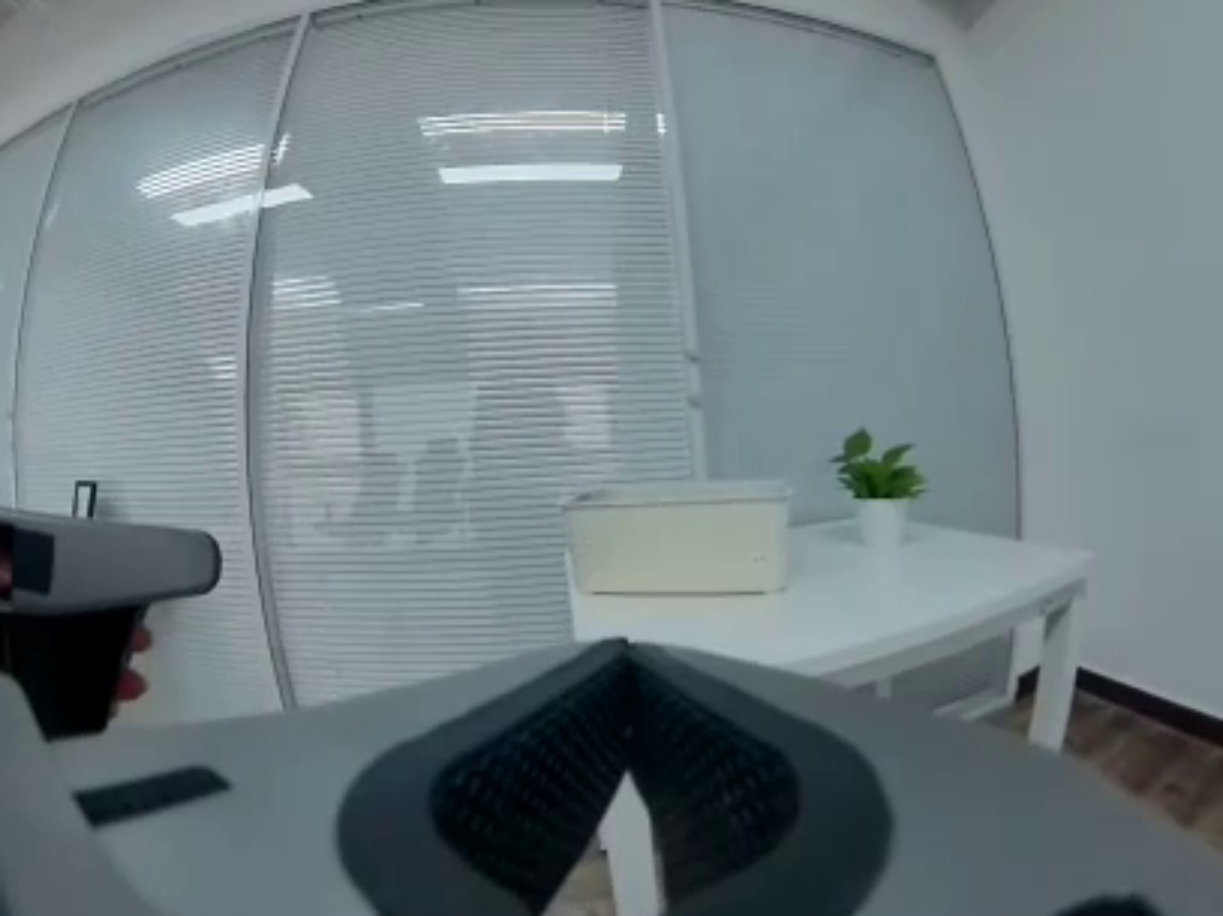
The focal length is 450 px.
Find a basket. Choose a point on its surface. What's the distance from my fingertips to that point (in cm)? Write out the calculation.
Where the fingertips would meet: at (621, 638), depth ≈ 10.7 cm
Basket: at (683, 542), depth ≈ 63.4 cm
Ahead = object depth - fingertip depth = 63.4 - 10.7 = 52.7 cm
Right of the fingertips ≈ 5.6 cm
Down from the fingertips ≈ 11.3 cm
Total distance = √(ahead² + right² + down²) = √(52.7² + 5.6² + 11.3²) = 54.2 cm
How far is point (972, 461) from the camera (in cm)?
118.6
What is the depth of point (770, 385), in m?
1.083
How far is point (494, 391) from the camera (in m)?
0.984
